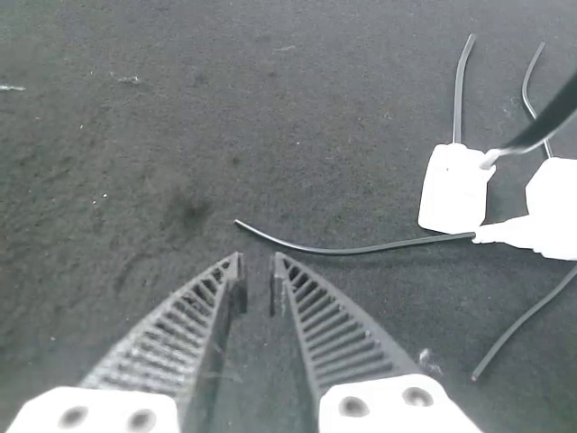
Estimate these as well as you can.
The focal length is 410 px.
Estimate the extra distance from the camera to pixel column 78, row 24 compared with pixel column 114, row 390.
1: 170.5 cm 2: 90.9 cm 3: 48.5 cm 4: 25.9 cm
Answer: 4
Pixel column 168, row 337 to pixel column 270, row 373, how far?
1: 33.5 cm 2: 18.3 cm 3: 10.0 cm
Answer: 3
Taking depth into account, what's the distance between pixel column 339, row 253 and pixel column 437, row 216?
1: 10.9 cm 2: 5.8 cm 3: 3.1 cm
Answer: 2
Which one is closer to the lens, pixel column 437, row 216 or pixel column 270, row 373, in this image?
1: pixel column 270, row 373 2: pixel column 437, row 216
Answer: 1
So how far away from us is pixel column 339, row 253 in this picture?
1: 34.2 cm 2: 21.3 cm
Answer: 2
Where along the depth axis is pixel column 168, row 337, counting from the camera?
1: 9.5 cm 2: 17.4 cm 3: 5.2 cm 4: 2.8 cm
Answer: 1
